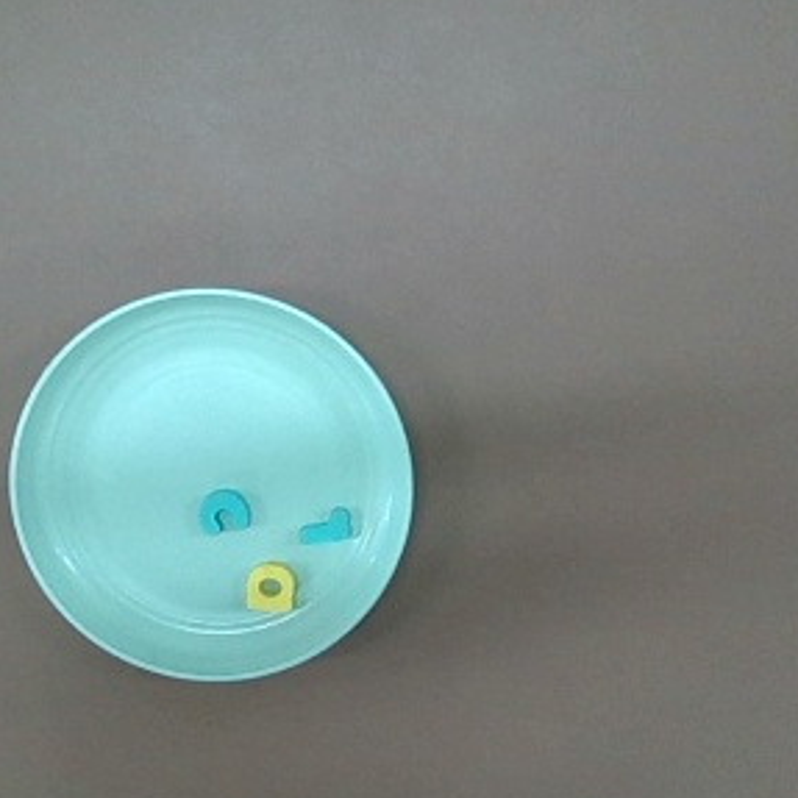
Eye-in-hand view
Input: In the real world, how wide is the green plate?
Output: 7.7in.
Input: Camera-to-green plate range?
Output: 21.4in.
